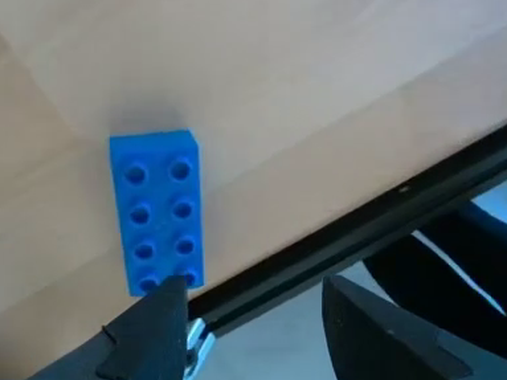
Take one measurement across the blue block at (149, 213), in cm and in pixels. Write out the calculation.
Actual size ≈ 3.1 cm
Endpoints: (118, 217), (199, 209)
Apparent size = √((199 − 118)² + (217 − 209)²) = 81 px
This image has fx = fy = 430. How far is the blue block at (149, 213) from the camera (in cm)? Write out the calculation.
Distance = focal length × actual size / apparent size = 430 × 3.1 / 81 = 16.5 cm
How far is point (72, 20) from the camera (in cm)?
14.4
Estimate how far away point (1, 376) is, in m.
0.219
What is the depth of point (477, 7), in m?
0.172
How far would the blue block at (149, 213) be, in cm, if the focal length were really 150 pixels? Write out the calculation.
Distance = focal length × actual size / apparent size = 150 × 3.1 / 81 = 5.7 cm
